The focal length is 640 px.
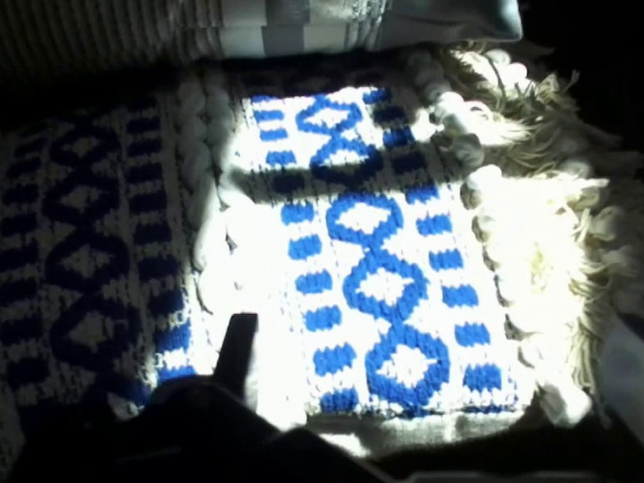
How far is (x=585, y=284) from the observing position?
30.4 centimetres

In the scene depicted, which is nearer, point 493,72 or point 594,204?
point 594,204

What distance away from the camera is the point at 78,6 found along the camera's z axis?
0.330 m

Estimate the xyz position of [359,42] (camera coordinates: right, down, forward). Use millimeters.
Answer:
(21, -115, 375)

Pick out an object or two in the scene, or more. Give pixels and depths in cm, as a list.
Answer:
- gray pillow [287, 0]: 34.4 cm
- patterned pillow [386, 283]: 29.7 cm

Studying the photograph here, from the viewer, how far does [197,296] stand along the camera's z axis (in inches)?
11.49

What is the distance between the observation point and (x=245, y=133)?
0.359 m

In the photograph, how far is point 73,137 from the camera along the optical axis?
0.360 m

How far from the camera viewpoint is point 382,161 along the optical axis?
0.341 metres

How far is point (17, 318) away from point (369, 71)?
0.244 meters

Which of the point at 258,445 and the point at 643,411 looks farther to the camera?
the point at 643,411

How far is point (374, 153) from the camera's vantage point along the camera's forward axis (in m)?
0.346

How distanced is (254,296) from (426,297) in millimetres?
80

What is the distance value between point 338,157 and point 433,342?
119 millimetres

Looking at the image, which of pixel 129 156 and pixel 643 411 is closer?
pixel 643 411

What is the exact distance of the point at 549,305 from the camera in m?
0.294

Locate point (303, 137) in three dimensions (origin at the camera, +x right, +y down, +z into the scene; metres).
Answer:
(-0.010, -0.058, 0.357)

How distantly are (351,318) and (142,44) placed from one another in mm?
191
